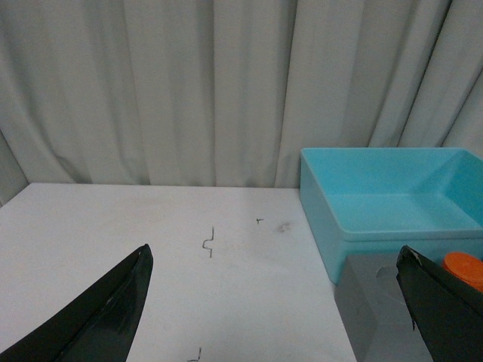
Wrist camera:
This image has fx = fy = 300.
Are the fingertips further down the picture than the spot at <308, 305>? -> No
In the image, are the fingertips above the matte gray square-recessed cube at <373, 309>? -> Yes
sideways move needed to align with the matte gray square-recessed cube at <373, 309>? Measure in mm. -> 116 mm to the right
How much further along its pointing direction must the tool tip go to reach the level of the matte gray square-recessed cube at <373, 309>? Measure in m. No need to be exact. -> Around 0.11 m
